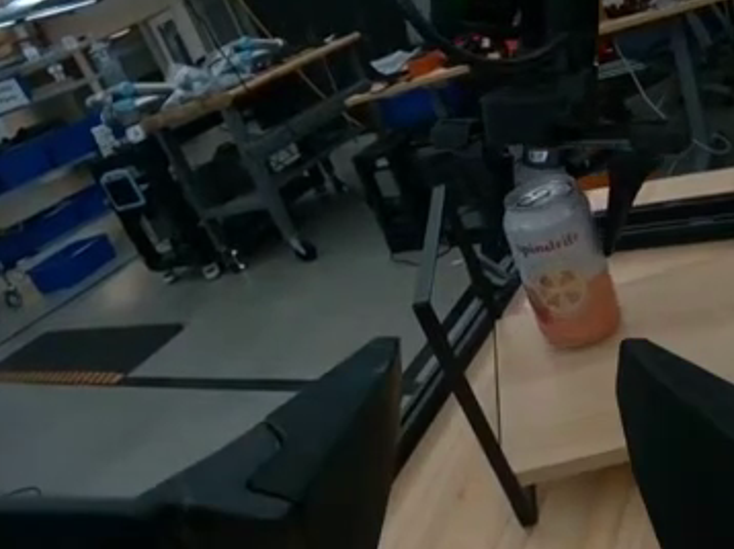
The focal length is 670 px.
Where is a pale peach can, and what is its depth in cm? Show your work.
Location: (558, 257)
Endpoints: (535, 182), (587, 344)
Size in the image = sqrt((587 - 535)**2 + (344 - 182)**2) = 170 px
Actual size ~ 13.0 cm
Distance = focal length * actual size / size in the image = 670 * 13.0 / 170 = 51.2 cm
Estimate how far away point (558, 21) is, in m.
0.429
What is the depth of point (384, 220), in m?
3.416
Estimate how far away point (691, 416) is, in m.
0.080
